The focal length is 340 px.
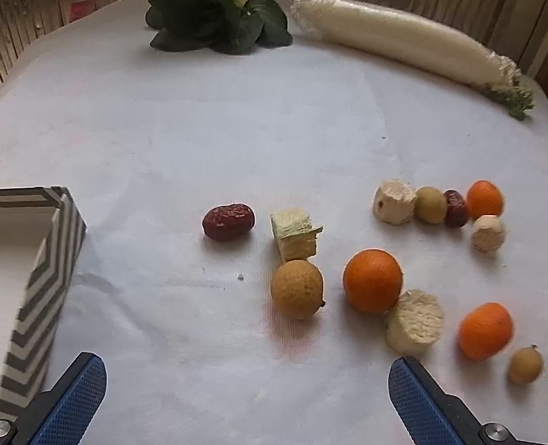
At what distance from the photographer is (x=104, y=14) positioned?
1.345ft

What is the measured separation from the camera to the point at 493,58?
348 mm

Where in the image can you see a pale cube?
[294,234]

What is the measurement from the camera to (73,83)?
0.290 m

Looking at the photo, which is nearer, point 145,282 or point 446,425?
point 446,425

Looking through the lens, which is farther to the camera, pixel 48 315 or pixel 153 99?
pixel 153 99

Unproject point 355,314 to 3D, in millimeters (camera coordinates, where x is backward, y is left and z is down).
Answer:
(-173, -44, 48)

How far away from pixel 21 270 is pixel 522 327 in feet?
1.056

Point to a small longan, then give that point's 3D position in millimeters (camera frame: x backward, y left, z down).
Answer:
(525,366), at (-146, -149, 76)

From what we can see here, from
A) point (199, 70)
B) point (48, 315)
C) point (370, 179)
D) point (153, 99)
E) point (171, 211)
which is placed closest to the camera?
point (48, 315)

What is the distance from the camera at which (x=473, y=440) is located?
60mm

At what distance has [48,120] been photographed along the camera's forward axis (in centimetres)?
25.0

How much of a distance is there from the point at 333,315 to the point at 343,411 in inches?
1.96

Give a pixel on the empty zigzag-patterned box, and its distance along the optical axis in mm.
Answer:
(46, 259), 137 mm

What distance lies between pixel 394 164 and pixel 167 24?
297mm

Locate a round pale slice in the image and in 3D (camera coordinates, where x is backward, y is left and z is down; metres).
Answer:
(416, 321), at (-0.154, -0.071, 0.047)

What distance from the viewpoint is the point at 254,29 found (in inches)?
13.25

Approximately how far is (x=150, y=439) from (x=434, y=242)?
0.665 ft

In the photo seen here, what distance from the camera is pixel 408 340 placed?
0.150 metres

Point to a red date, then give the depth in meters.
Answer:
(228,221), 0.183 meters

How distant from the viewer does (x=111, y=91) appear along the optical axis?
0.279m

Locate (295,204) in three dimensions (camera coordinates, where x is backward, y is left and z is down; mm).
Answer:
(-214, -13, -12)

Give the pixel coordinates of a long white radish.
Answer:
[396, 40]
